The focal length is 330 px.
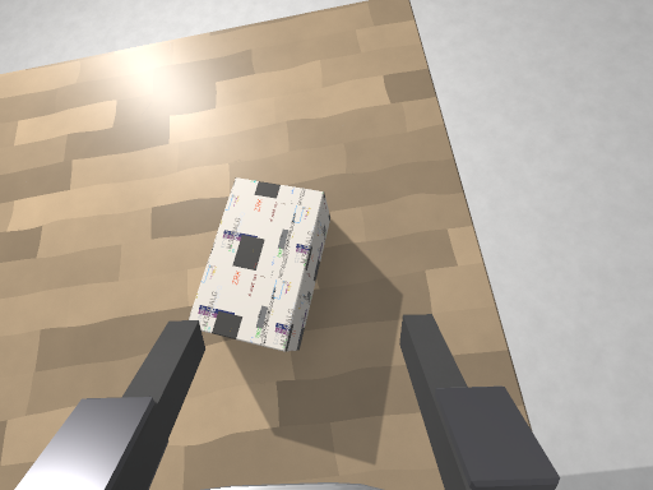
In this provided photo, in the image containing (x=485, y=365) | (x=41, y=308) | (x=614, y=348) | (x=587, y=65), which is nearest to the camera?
(x=485, y=365)

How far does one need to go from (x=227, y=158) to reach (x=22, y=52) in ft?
7.04

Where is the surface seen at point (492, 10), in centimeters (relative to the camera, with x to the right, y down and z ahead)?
(72.0, -101.3, 141.6)

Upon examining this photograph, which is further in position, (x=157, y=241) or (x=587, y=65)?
(x=587, y=65)

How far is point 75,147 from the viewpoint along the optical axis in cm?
34.6

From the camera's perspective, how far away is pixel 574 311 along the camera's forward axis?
1.04 m

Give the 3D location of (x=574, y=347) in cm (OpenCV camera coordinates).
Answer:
(76.4, 31.6, 100.8)

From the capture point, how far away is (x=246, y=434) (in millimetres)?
249

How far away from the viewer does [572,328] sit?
102.4cm

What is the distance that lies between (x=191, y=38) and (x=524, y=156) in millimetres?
1219

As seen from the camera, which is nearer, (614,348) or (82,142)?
(82,142)

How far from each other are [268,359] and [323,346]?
0.149 ft

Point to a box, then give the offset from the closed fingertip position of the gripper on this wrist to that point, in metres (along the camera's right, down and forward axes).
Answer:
(263, 264), offset (-0.033, -0.028, 0.074)

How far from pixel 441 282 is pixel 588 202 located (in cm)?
120.2

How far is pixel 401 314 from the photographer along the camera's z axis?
10.32 inches

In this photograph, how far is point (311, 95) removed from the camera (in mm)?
334

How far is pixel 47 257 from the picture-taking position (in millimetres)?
311

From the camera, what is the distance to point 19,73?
1.270 feet
